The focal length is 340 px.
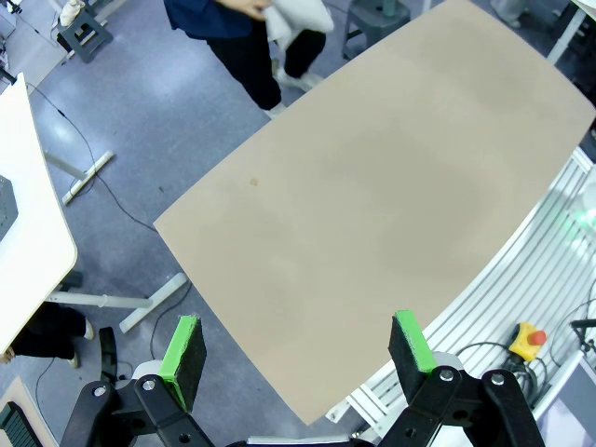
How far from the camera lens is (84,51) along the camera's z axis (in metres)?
2.164

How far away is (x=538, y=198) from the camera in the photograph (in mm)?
670

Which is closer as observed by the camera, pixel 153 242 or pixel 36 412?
pixel 36 412

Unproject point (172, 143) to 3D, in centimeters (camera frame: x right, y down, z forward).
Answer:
(-74.3, -51.2, 188.9)

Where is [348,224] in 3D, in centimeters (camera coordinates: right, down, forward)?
(11.2, -1.0, 72.4)

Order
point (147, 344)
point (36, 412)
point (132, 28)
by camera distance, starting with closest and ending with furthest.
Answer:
point (36, 412), point (147, 344), point (132, 28)

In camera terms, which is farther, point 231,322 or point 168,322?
point 168,322

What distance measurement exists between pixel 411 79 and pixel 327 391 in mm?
778

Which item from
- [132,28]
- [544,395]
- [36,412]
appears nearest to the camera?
[544,395]

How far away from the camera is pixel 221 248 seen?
2.471ft

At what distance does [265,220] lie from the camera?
75.4 centimetres

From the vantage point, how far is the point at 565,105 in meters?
0.710

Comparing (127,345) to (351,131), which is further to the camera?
(127,345)

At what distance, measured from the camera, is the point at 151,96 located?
2.018m

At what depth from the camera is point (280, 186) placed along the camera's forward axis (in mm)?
767

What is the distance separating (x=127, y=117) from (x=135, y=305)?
1.289m

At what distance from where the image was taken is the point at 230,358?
5.187 ft

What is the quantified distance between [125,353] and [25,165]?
3.919ft

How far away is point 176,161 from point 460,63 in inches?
62.01

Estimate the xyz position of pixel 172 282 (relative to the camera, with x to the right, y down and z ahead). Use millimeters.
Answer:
(-644, 276, 1662)

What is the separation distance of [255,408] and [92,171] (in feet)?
5.673

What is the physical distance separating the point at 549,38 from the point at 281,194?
2566 millimetres

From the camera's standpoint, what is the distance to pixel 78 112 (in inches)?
84.01
